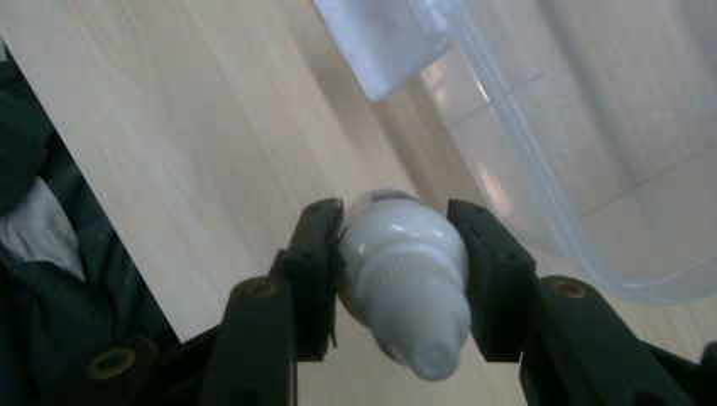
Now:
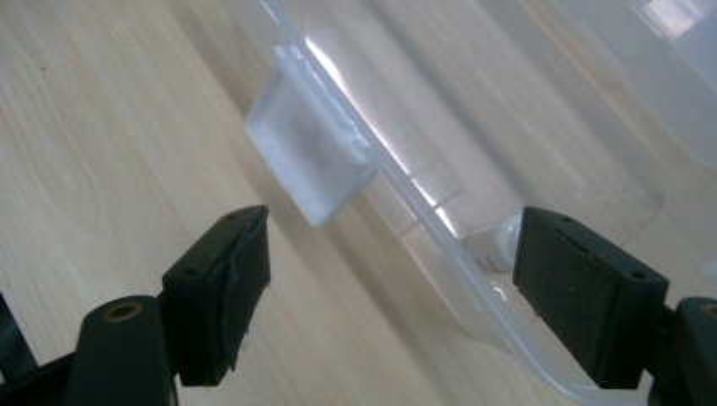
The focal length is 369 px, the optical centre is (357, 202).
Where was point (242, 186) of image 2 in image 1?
[293, 55]
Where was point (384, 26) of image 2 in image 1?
out of view
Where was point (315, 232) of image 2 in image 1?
[364, 113]
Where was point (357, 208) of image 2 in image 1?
[410, 91]
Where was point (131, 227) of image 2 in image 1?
[178, 85]
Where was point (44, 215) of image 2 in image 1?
[92, 63]
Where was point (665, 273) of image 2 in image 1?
[716, 196]
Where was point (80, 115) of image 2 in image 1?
out of view
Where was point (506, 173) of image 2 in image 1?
[576, 70]
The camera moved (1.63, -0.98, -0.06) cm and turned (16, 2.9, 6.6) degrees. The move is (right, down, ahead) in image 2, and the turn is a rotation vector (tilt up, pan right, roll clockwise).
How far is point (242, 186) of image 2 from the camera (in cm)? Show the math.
In image 1: (293, 55)
Lens distortion: small
Without the rotation = (293, 55) rotated by (-16, -2.9, -6.6) degrees = (268, 173)
Shift in x = 268 - 242 = 26 px
Pixels from centre = 268 - 357 = -89 px
Depth = (focal length · move right - pixels from centre · move ahead) / shift = (369 · 1.63 - (-89) · (-0.06)) / 26 = (601.47 - 5.34) / 26 = 596.13 / 26 = 22.9 cm
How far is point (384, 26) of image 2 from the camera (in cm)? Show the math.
In image 1: out of view, so can't triangulate
Depth ≈ 26.6 cm
